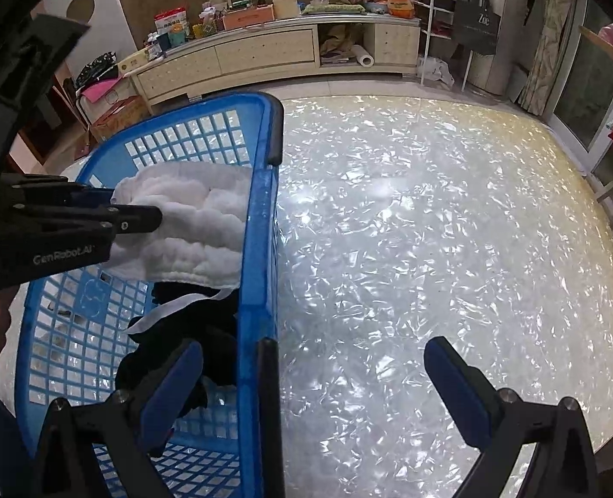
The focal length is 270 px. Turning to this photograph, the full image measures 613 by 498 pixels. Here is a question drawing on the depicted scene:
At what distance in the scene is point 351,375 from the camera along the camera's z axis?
18.5 cm

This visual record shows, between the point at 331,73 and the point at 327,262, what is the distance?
1570 millimetres

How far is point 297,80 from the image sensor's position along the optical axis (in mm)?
1345

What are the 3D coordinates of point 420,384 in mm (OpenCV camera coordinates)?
(89, 105, 174)

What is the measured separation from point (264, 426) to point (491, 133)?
0.48 metres

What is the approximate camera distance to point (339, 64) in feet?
4.14

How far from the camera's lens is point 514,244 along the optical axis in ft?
0.74

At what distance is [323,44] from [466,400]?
174.4 cm

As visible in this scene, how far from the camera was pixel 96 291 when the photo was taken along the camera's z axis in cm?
16.5

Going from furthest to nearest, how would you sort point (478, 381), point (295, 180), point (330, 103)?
1. point (330, 103)
2. point (295, 180)
3. point (478, 381)

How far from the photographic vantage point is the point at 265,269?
3.62 inches

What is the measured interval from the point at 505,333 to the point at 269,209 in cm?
22.8

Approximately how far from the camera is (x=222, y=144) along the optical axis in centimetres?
19.7

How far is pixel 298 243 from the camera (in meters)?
0.25

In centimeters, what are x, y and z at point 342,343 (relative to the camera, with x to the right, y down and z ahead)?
(2.8, 7.5, 19.9)

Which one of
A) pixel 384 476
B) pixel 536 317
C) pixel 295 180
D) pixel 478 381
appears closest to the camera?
pixel 478 381

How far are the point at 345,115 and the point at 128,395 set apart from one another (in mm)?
408

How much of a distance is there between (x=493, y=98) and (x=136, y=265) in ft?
6.45

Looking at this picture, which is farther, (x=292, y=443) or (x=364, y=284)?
(x=364, y=284)

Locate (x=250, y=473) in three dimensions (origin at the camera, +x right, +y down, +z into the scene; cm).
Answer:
(-1.8, 6.7, 5.7)

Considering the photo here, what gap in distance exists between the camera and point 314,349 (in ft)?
0.65

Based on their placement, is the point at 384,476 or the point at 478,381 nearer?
the point at 478,381

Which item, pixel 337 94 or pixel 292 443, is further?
pixel 337 94
